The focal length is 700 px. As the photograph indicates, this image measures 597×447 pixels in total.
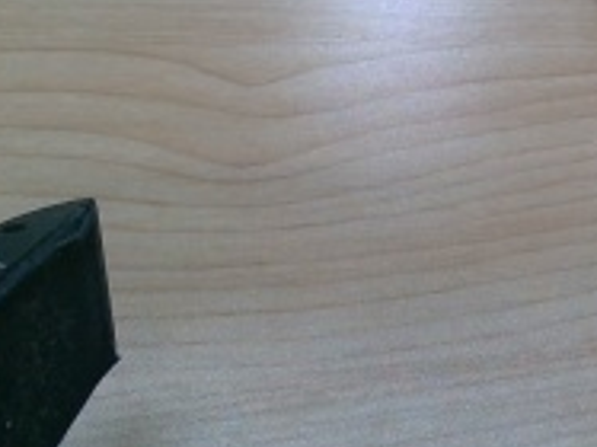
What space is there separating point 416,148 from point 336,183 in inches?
0.84

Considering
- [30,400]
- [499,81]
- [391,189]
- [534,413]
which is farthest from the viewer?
[499,81]

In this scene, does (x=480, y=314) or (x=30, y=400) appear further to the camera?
(x=480, y=314)

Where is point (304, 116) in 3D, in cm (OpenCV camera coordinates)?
(0.2, -2.4, 15.7)

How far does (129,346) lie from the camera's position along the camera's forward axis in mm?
122

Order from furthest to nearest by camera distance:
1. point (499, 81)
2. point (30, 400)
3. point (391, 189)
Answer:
point (499, 81) → point (391, 189) → point (30, 400)

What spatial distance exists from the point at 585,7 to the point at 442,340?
119mm

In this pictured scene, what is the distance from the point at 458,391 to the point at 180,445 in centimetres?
4.7

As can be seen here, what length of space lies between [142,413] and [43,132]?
66 millimetres

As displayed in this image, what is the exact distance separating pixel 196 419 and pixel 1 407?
4.9 centimetres

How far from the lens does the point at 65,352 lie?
8.1cm

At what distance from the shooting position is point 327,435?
113 mm

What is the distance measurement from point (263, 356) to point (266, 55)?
0.258ft

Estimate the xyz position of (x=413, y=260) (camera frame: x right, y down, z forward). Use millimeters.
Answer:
(23, 7, 135)

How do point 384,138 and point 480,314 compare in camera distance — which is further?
point 384,138

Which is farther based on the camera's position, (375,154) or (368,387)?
(375,154)

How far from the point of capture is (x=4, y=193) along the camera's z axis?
0.140 m

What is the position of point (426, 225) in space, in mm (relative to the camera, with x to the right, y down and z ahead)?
(26, 0, 140)

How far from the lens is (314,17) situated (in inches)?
6.99

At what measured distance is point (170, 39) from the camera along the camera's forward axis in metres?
0.169

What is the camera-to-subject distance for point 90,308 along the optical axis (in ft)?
0.277

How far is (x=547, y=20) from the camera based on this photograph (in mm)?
183

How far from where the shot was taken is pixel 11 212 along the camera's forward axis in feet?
0.451
